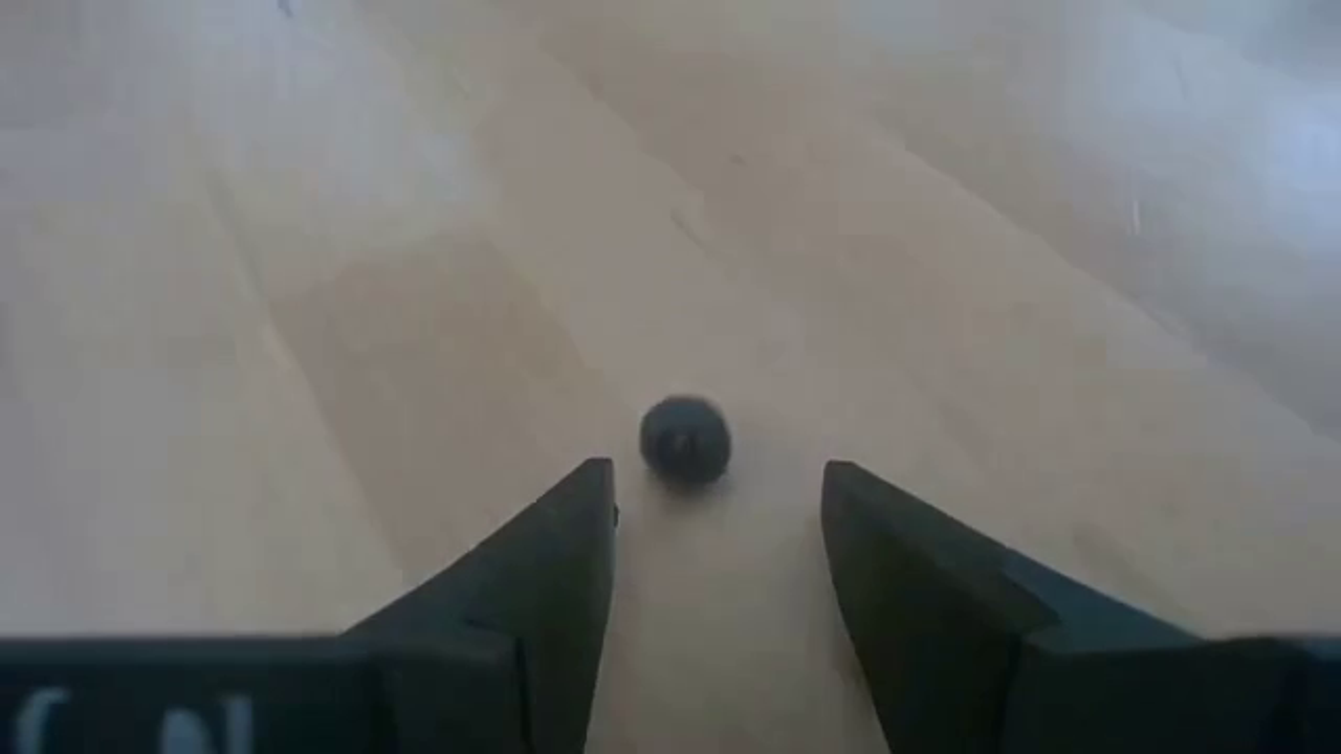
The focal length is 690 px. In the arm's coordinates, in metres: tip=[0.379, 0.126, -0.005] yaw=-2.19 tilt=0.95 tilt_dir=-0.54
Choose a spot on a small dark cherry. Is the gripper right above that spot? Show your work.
Small dark cherry: pixel (686, 438)
Going straight down, the gripper lands at: (739, 511)
Offset right in the picture ≈ -0.008 m
Offset up in the picture ≈ 0.008 m
Picture right, in the arm's axes = (cos(yaw), sin(yaw)) = (cos(-2.19), sin(-2.19)) = (-0.580, -0.814)
Picture up, in the arm's axes = (-sin(yaw), cos(yaw)) = (0.814, -0.580)
Move = offset right · picture right + offset up · picture up = -0.008 · (-0.580, -0.814) + 0.008 · (0.814, -0.580) = (0.011, 0.002) m
Goal = tip + move = (0.379, 0.126) + (0.011, 0.002) = (0.390, 0.128) m
Distance to move = √(0.011² + 0.002²) = 0.011 m
Lined up (within 0.02 m)? 0.011 < 0.02, so yes
